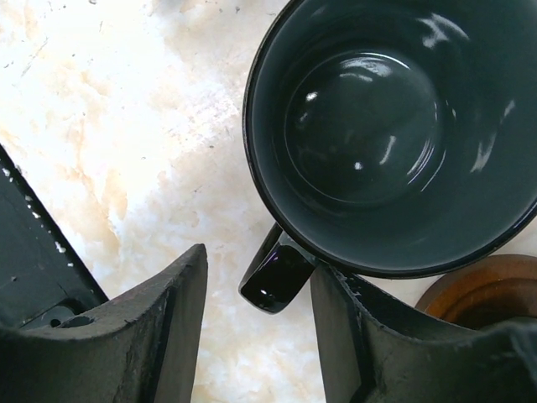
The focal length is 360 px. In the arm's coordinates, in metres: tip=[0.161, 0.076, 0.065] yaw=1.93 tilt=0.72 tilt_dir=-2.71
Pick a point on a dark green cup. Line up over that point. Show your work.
Dark green cup: pixel (412, 107)
Going straight down, the gripper lands at: (258, 253)
Gap right in the image ≈ 0.066 m
Gap up in the image ≈ 0.061 m
Image right, in the arm's axes = (cos(yaw), sin(yaw)) = (cos(1.93), sin(1.93)) = (-0.352, 0.936)
Image up, in the arm's axes = (-sin(yaw), cos(yaw)) = (-0.936, -0.352)
Move = gap right × image right + gap up × image up = 0.066 × (-0.352, 0.936) + 0.061 × (-0.936, -0.352) = (-0.080, 0.040) m
Goal = tip + move = (0.161, 0.076) + (-0.080, 0.040) = (0.081, 0.116) m
Length of the move = √((-0.080)² + 0.040²) = 0.089 m
Lined up already (within 0.02 m)? 0.089 ≥ 0.02, so no
